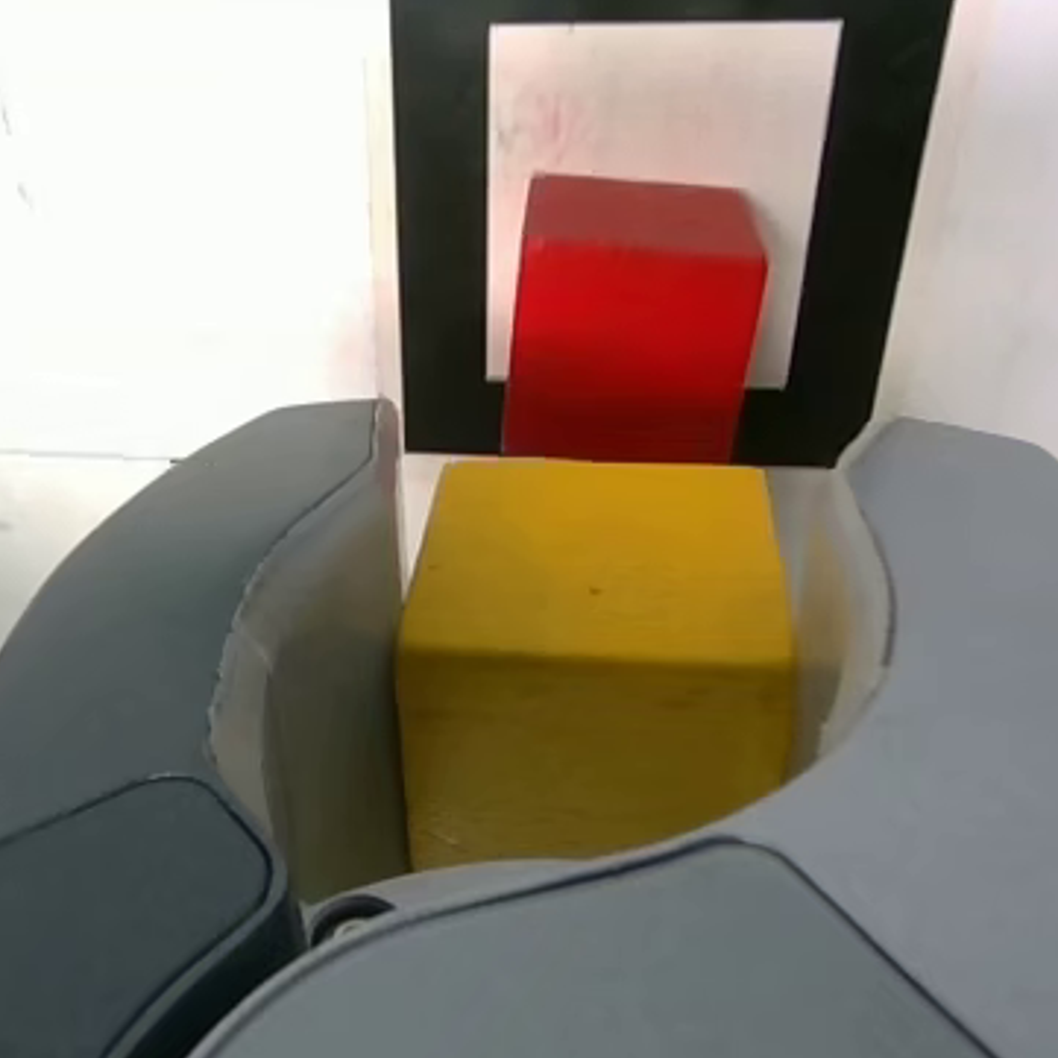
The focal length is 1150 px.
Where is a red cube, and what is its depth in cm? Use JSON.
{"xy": [643, 279], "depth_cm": 18.4}
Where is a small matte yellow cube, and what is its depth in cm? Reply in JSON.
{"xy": [596, 640], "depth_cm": 11.7}
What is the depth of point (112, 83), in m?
0.221
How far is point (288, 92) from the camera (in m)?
0.217
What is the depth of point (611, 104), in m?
0.210
